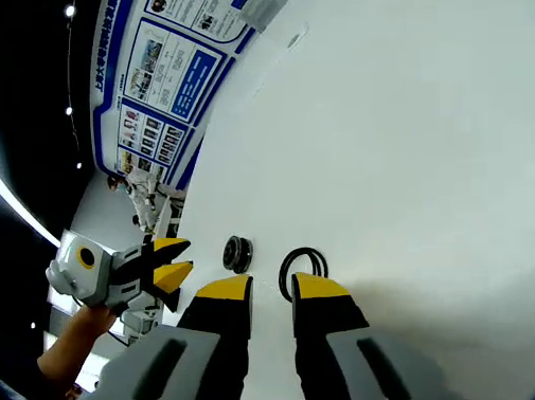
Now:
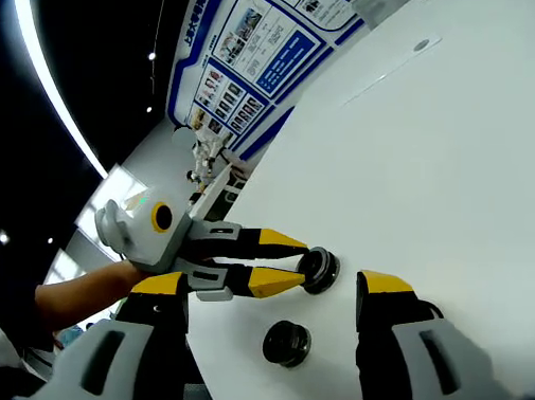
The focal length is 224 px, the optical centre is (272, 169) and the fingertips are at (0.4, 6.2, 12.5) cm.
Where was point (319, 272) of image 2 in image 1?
[235, 254]
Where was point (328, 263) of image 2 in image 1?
[240, 246]
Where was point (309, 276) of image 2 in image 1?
[231, 260]
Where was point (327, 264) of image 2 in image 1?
[240, 246]
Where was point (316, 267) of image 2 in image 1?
[232, 251]
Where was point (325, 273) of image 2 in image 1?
[240, 254]
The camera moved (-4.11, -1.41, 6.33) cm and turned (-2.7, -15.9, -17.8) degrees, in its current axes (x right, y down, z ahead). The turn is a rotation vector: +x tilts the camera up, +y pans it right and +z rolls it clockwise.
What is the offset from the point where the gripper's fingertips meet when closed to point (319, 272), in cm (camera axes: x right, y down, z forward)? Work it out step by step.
Same point in image 1: (235, 254)
Lens distortion: too large to triangulate
Depth by eye ≈ 17.6 cm
Right of the camera ≈ 4.1 cm
Down from the camera ≈ 8.9 cm
Offset = (right, down, depth) − fingertips = (4.1, 8.9, 17.6) − (0.4, 6.2, 12.5) = (3.7, 2.7, 5.1) cm
Would closing now pinch that exact spot? no
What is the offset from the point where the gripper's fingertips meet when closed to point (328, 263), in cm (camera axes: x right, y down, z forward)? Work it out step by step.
Same point in image 1: (240, 246)
Lens distortion: too large to triangulate
Depth by eye ≈ 17.9 cm
Right of the camera ≈ 4.9 cm
Down from the camera ≈ 8.2 cm
Offset = (right, down, depth) − fingertips = (4.9, 8.2, 17.9) − (0.4, 6.2, 12.5) = (4.5, 2.0, 5.4) cm
Would closing now pinch that exact spot? no
